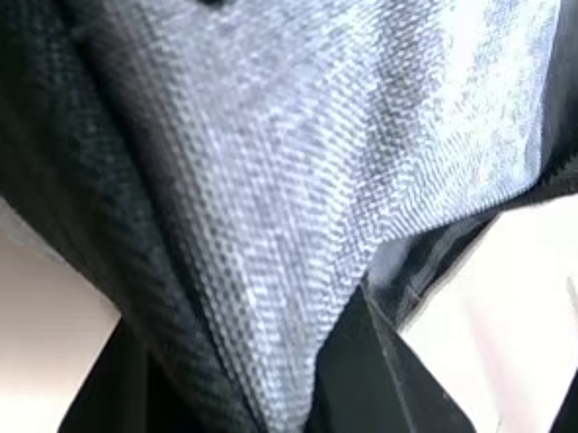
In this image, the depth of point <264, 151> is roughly 0.063 m.
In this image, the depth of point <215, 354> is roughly 0.061 m.
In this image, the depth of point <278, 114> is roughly 0.065 m.
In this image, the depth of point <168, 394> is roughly 0.064 m.
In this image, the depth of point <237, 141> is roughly 0.061 m.
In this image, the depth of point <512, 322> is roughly 0.389 m.
